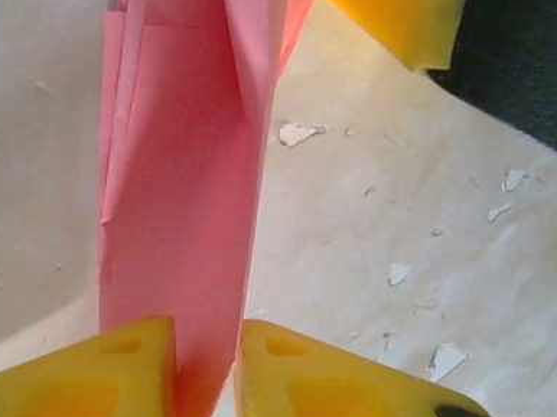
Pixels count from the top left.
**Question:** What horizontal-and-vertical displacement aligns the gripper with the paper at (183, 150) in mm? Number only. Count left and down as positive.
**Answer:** 4, -24

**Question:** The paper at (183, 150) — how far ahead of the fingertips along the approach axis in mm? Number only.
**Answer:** 24

